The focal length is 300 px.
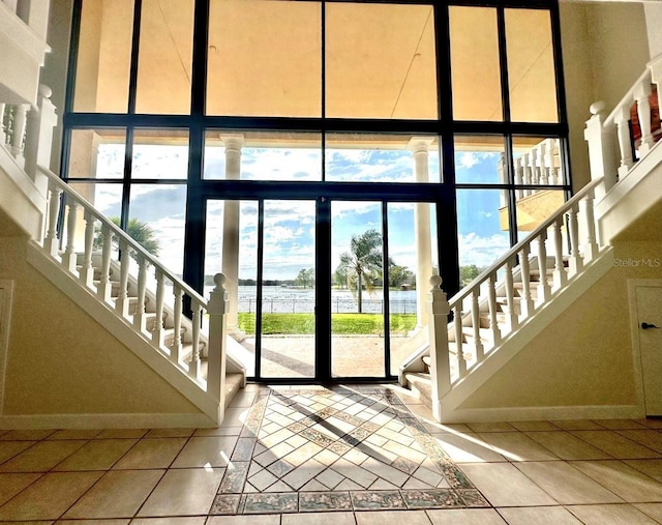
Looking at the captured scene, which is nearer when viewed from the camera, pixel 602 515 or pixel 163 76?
pixel 602 515

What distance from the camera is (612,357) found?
264 cm

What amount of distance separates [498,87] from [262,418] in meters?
4.97

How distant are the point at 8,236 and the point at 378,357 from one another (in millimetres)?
3699

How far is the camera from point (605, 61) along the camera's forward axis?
157 inches

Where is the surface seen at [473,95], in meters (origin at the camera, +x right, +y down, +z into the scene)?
(1.94, -2.27, 4.08)

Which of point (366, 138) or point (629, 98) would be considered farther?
point (366, 138)

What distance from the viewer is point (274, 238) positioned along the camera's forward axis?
3.74m

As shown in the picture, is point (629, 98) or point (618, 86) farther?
point (618, 86)

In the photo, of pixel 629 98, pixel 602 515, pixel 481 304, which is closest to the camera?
pixel 602 515

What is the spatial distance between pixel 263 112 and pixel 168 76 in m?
1.31

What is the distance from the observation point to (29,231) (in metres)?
2.44

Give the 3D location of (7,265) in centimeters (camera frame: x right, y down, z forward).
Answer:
(-264, 3, 245)

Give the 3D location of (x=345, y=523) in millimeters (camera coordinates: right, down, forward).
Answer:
(73, 1274, 1465)

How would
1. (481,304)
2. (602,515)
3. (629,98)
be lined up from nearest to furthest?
1. (602,515)
2. (629,98)
3. (481,304)

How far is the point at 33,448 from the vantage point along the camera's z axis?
6.93ft

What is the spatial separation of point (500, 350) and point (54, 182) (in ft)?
13.5

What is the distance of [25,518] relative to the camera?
147cm

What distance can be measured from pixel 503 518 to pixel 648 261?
2.64 metres

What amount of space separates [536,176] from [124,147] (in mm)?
5307

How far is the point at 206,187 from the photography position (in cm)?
372

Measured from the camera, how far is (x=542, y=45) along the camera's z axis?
4.21m

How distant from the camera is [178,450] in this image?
2.11 metres
